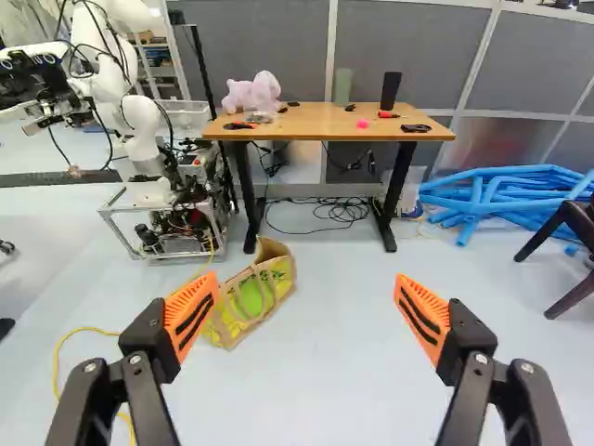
approx. length of the bag	0.498 meters
sensor-to-bag distance	0.955 meters
